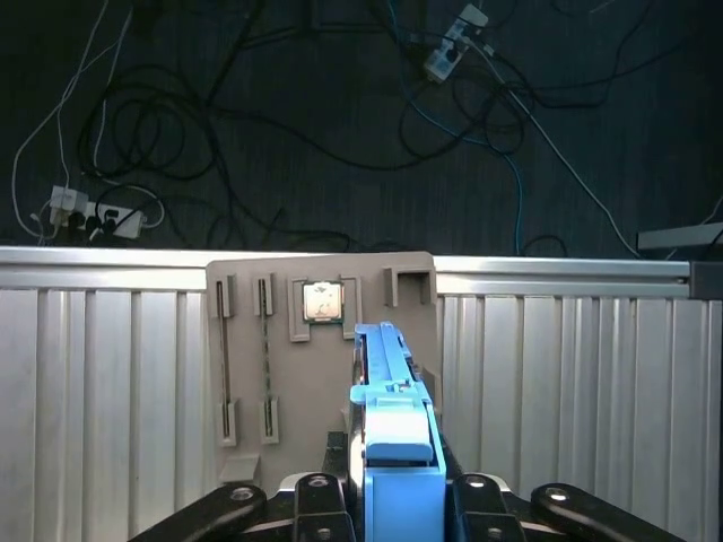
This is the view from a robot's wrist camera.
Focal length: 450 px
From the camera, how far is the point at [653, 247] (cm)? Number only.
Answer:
122.0
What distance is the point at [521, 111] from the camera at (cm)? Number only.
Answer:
121.8
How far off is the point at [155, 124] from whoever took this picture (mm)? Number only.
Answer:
1158
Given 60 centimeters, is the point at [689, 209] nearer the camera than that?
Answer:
No
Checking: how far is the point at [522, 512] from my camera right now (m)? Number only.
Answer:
0.107
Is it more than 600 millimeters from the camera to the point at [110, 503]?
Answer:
No
